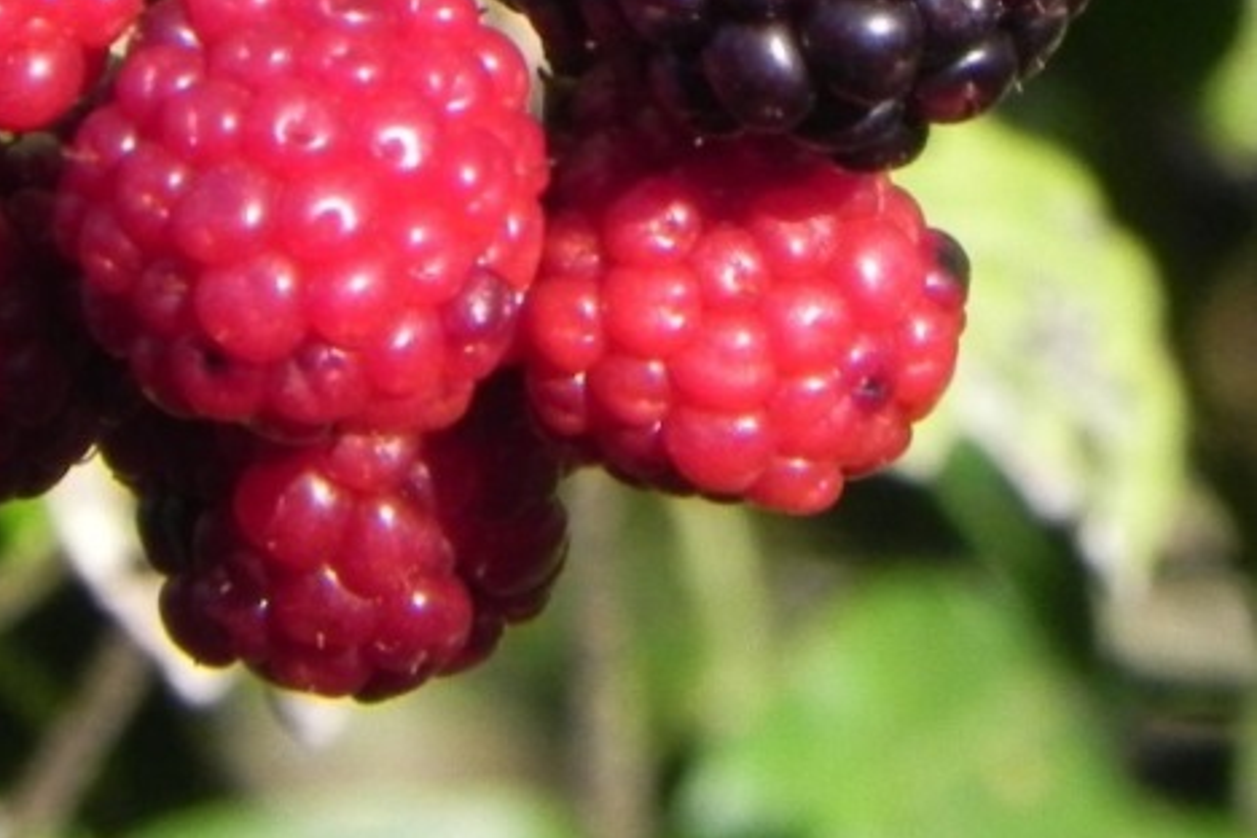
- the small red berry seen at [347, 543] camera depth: 130 millimetres
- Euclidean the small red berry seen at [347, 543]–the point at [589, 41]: 15 millimetres
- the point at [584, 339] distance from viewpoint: 129 millimetres
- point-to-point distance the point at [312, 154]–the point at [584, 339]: 10 millimetres
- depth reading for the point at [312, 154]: 124 millimetres
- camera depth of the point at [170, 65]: 125 millimetres
